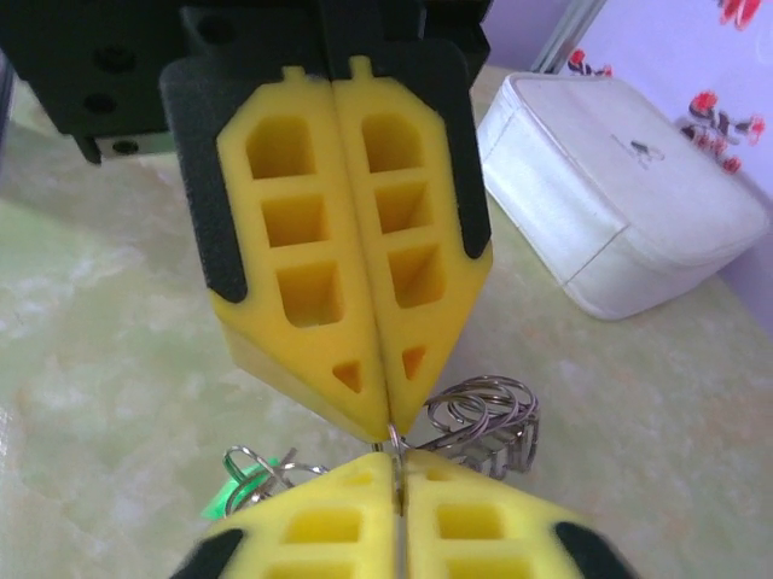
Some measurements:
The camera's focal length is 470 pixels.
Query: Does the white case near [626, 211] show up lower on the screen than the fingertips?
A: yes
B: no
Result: B
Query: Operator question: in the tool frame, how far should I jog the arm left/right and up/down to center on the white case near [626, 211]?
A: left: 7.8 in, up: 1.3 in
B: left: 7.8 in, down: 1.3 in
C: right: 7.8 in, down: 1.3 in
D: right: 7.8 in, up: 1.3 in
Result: C
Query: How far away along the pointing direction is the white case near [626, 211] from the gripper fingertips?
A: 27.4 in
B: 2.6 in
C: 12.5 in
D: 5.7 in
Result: C
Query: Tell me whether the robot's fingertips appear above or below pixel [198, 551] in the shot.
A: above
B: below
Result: A
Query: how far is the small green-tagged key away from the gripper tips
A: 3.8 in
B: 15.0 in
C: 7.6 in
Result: C
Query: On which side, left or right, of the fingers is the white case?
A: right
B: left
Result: A
